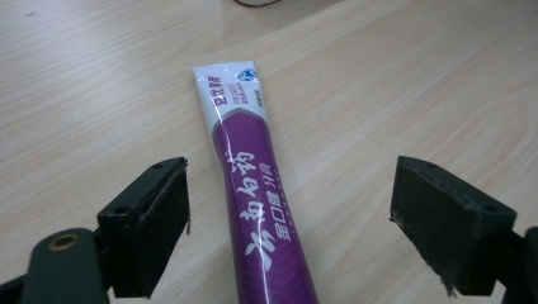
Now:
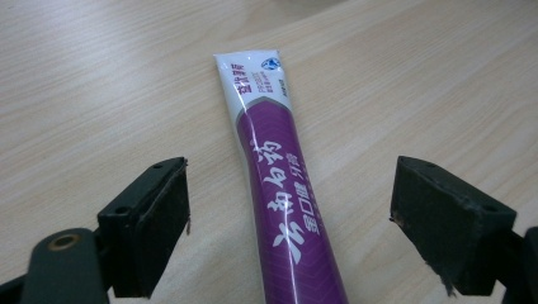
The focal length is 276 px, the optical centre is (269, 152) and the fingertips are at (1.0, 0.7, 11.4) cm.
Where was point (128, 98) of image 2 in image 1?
[108, 113]
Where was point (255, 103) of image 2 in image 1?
[231, 114]
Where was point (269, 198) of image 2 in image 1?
[242, 208]
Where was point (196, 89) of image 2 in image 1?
[175, 102]
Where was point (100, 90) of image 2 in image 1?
[79, 106]
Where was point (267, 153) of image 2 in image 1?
[240, 164]
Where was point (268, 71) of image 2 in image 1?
[244, 82]
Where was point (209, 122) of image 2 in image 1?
[188, 134]
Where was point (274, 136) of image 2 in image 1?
[248, 146]
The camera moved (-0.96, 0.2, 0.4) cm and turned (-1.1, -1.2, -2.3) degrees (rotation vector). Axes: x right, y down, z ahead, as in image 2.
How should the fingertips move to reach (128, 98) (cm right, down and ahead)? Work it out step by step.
Match in image 1: (108, 113)
Lens distortion: small
Without the rotation = (108, 113) rotated by (1.1, 1.2, 2.3) degrees = (117, 102)
Disparity in x = 117 − 128 = -11 px
Pixels from centre = 117 − 269 = -152 px
Depth = (focal length × move right − pixels from centre × move ahead) / disparity = (276 × (-0.96) − (-152) × 0.4) / (-11) = (-264.96 − (-60.8)) / (-11) = -204.16 / (-11) = 18.6 cm
Right of the camera = (x − centre x) × depth / focal length = (128 − 269) × 18.6 / 276 = -9.5 cm
Down from the camera = (y − centre y) × depth / focal length = (98 − 152) × 18.6 / 276 = -3.6 cm
Offset = (right, down, depth) − fingertips = (-9.5, -3.6, 18.6) − (1.0, 0.7, 11.4) = (-10.5, -4.3, 7.2) cm
Between the fingers? no
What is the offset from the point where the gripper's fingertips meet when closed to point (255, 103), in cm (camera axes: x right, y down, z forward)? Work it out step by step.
Match in image 1: (231, 114)
Lens distortion: small
Without the rotation = (231, 114) rotated by (1.1, 1.2, 2.3) degrees = (238, 107)
Disparity in x = 238 − 255 = -17 px
Pixels from centre = 238 − 269 = -31 px
Depth = (focal length × move right − pixels from centre × move ahead) / disparity = (276 × (-0.96) − (-31) × 0.4) / (-17) = (-264.96 − (-12.4)) / (-17) = -252.56 / (-17) = 14.9 cm
Right of the camera = (x − centre x) × depth / focal length = (255 − 269) × 14.9 / 276 = -0.8 cm
Down from the camera = (y − centre y) × depth / focal length = (103 − 152) × 14.9 / 276 = -2.6 cm
Offset = (right, down, depth) − fingertips = (-0.8, -2.6, 14.9) − (1.0, 0.7, 11.4) = (-1.8, -3.3, 3.5) cm
Between the fingers? no
